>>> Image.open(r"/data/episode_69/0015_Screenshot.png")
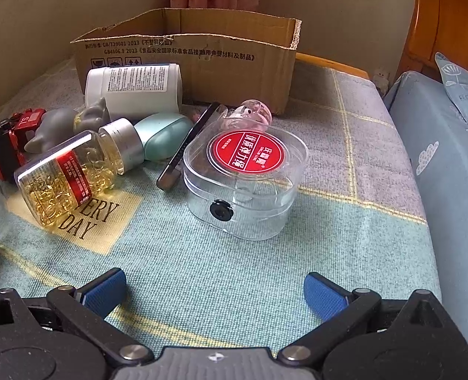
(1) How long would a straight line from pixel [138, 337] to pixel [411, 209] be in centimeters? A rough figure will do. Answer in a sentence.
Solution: They're about 23 cm apart.
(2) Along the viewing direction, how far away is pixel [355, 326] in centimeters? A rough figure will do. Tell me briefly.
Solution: Roughly 7 cm.
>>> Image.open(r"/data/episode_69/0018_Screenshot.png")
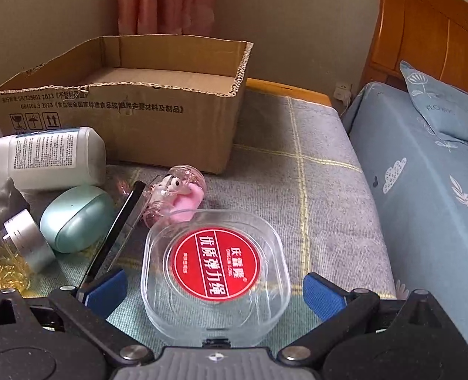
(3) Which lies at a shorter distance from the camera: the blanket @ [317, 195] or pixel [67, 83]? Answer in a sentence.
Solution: The nearer one is the blanket @ [317, 195].
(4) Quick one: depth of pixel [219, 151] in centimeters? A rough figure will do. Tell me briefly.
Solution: 22 cm or so.
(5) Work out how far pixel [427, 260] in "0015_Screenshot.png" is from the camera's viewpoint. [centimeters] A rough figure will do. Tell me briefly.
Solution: Close to 17 cm.
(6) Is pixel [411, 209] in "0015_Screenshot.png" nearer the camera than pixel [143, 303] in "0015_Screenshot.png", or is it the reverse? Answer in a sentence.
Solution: The nearer one is pixel [143, 303] in "0015_Screenshot.png".
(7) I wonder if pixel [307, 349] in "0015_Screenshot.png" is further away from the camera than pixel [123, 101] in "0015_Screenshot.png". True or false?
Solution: False
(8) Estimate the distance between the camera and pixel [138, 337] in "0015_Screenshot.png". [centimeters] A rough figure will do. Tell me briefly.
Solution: 12 cm, roughly.
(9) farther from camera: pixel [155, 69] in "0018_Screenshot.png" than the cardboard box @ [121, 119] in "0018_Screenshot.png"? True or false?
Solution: True
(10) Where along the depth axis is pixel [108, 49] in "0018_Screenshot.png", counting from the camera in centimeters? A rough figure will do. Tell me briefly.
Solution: About 38 cm.
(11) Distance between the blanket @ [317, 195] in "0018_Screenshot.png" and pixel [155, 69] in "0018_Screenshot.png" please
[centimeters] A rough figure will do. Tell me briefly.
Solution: Roughly 32 cm in a straight line.
